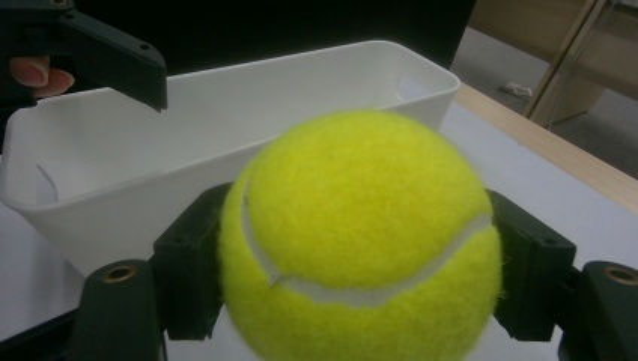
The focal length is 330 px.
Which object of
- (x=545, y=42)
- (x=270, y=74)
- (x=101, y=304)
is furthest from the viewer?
(x=545, y=42)

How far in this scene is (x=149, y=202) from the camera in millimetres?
160

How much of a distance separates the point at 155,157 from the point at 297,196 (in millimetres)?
211

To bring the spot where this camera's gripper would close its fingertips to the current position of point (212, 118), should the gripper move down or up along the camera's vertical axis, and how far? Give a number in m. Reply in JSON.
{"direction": "up", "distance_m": 0.056}

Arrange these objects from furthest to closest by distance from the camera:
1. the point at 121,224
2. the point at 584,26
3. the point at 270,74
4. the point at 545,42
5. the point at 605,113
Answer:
1. the point at 605,113
2. the point at 545,42
3. the point at 584,26
4. the point at 270,74
5. the point at 121,224

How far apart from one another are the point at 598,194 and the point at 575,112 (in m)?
1.839

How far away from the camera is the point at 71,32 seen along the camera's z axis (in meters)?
0.118

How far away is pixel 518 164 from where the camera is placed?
0.330 meters

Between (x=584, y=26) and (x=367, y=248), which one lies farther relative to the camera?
(x=584, y=26)

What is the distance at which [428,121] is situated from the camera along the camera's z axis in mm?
241

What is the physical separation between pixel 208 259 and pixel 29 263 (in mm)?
230

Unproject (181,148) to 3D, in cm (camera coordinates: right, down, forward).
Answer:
(-10.2, -2.5, 24.5)

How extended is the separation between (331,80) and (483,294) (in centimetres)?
25.0

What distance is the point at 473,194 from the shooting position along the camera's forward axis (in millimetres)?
68

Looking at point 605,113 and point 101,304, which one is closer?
point 101,304

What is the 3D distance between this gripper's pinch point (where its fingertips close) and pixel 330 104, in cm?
20.5

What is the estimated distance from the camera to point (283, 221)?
0.199 feet

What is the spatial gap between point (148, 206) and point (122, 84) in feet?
0.192

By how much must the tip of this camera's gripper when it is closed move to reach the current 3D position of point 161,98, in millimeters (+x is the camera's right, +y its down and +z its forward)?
(-77, -44, 29)

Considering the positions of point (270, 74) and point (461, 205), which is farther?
point (270, 74)

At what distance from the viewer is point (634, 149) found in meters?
1.559

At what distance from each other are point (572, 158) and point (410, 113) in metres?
0.286

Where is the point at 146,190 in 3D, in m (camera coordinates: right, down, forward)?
(-0.081, 0.004, 0.155)

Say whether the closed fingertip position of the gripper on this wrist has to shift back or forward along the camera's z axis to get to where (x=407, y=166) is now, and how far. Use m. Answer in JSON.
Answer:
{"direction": "back", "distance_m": 0.049}

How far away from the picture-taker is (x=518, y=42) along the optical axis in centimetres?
149.9

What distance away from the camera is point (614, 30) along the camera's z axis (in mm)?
1222

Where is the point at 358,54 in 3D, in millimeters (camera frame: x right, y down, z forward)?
(36, -111, 286)
